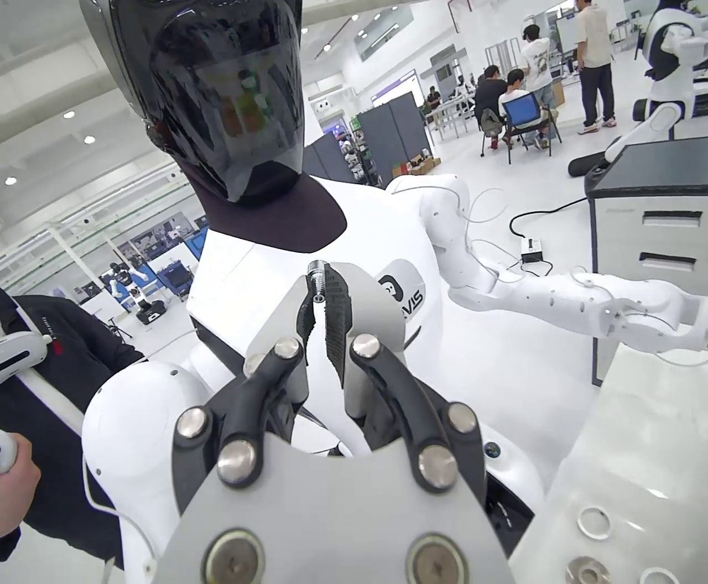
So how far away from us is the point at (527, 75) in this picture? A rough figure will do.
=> Approx. 8 feet
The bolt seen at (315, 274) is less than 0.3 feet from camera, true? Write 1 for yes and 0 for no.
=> 0
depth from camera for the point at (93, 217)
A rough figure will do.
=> Approx. 14 feet
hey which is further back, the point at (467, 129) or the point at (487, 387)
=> The point at (467, 129)
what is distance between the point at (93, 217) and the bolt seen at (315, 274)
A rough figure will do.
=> Approx. 19 feet
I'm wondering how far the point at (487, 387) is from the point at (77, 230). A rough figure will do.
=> Approx. 19 feet
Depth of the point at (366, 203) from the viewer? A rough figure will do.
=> Approx. 1 foot
